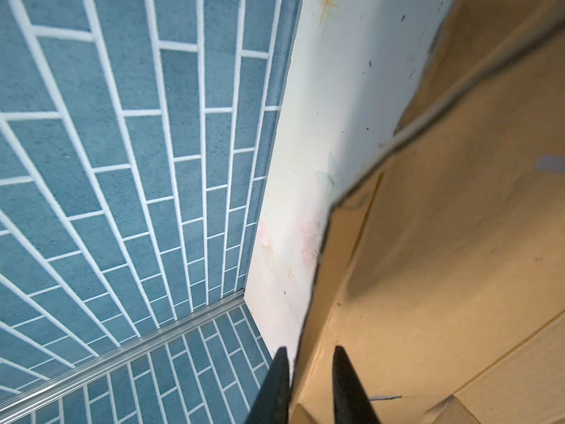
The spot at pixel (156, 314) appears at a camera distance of 59cm.
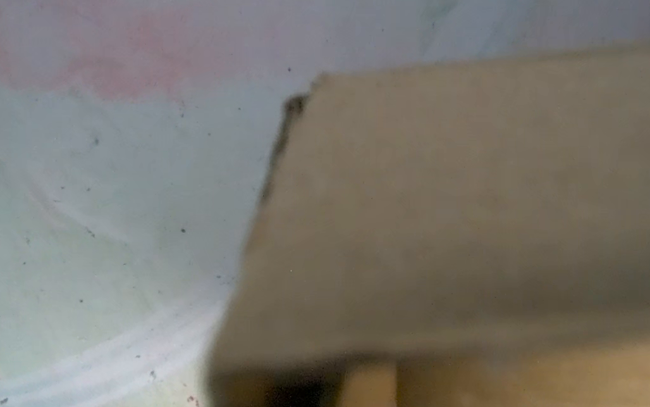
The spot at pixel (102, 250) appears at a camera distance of 15cm.
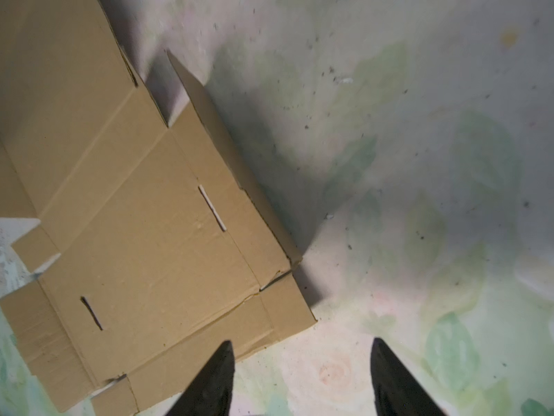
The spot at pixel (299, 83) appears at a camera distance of 15cm.
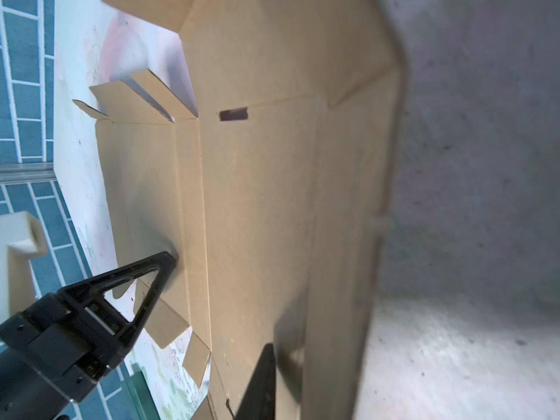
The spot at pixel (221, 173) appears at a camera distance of 15cm.
